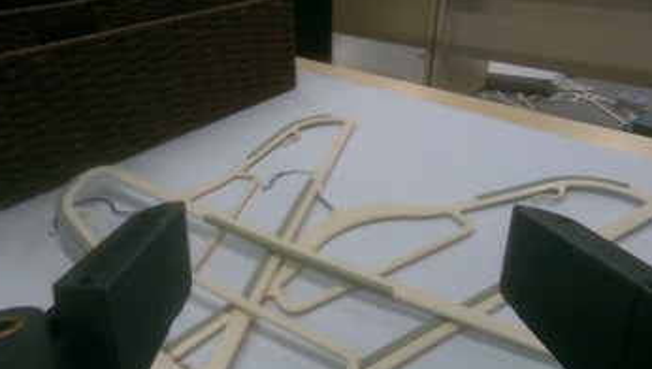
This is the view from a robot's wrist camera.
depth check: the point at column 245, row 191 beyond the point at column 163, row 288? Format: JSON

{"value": true}

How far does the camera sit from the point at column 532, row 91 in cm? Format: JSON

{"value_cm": 221.2}

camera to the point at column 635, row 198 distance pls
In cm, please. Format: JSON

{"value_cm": 32.5}

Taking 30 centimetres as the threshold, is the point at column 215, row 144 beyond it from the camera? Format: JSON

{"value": true}

